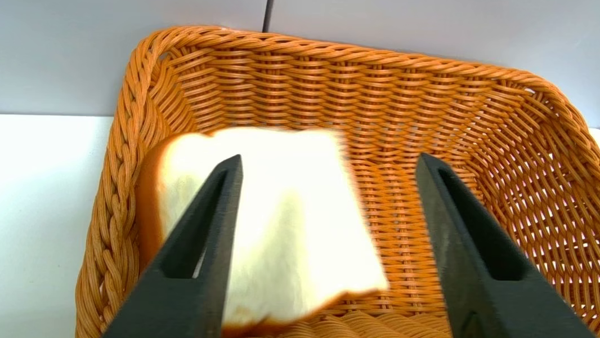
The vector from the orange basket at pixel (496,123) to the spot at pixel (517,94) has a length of 1.0 in.
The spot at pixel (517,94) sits 10.8 in from the camera.
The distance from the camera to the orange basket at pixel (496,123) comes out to 11.2 in.
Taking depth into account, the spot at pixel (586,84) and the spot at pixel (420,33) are 7.5 in apart.
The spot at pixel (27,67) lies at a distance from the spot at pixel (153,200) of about 6.0 in.
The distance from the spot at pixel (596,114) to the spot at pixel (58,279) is 19.3 in.
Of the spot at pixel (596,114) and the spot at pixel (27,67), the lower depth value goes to the spot at pixel (27,67).
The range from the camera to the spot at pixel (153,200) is 6.3 in.
